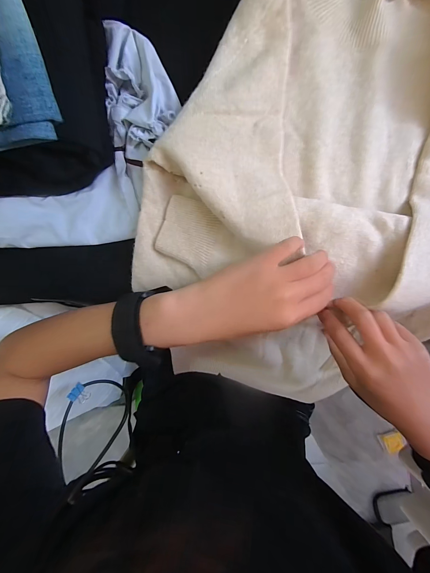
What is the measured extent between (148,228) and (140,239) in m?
0.014

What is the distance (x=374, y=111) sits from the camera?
25.4 centimetres

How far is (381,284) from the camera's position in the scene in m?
0.249

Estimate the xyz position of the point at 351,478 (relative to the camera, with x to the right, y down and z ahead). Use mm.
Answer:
(565, 796, 1027)

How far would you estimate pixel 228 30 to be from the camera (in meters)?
0.242

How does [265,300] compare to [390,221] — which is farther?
[390,221]

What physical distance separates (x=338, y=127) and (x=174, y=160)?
17.6 centimetres

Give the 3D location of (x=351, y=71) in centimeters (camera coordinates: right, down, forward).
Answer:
(14.1, -22.1, 25.5)

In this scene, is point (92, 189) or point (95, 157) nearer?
point (95, 157)

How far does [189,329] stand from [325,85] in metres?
0.283

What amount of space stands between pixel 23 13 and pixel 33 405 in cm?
30.7

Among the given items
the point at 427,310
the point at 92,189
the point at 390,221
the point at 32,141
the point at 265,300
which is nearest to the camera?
the point at 265,300

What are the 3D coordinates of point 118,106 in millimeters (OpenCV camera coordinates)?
(-94, -176, 243)

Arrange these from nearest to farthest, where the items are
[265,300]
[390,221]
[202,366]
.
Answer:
[265,300]
[390,221]
[202,366]

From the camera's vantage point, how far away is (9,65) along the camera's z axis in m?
0.183

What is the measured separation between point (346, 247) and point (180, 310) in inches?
6.99

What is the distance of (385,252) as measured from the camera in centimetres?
24.3

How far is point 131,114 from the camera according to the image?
0.242 meters

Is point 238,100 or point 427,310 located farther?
point 427,310

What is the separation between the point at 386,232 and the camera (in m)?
0.240

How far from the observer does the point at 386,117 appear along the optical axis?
25.4cm

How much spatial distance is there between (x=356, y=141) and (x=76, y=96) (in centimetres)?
26.9

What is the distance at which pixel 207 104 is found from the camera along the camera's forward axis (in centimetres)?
23.8
